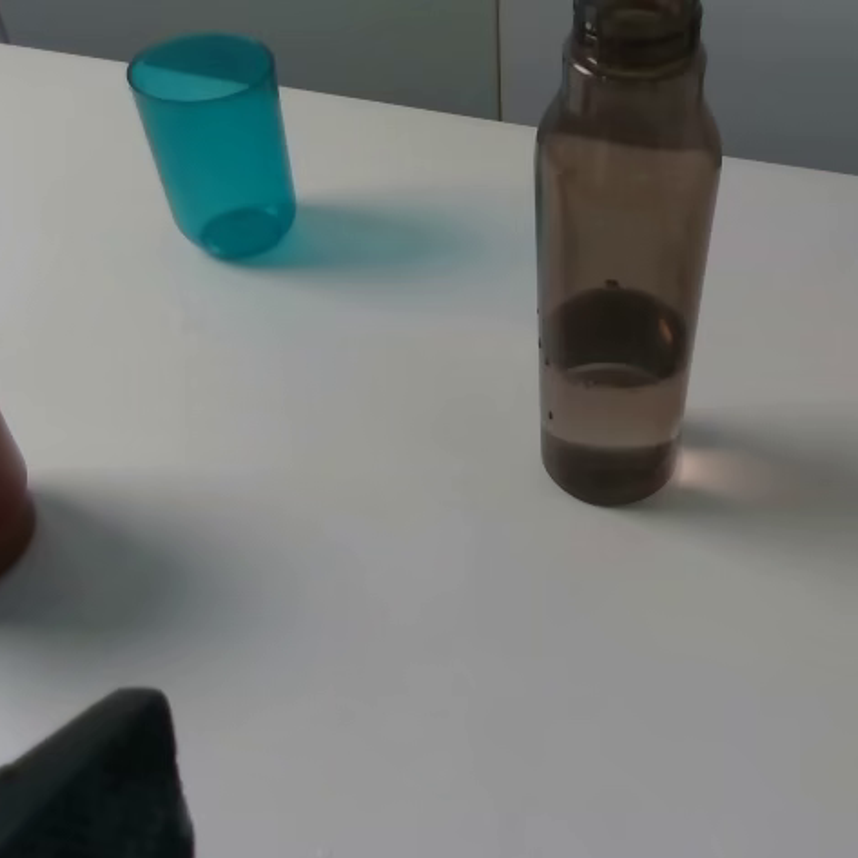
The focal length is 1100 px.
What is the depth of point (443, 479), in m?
0.482
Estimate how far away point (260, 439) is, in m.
0.494
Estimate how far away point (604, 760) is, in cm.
39.5
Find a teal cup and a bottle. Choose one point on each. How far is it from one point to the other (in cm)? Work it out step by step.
Teal cup: pixel (213, 147), depth ≈ 53.8 cm
Bottle: pixel (623, 256), depth ≈ 37.2 cm
Offset across the image ≈ 20.6 cm
Depth offset = 53.8 − 37.2 = 16.6 cm
Distance = √(offset across the image² + depth offset²) = √(20.6² + 16.6²) = 26.5 cm
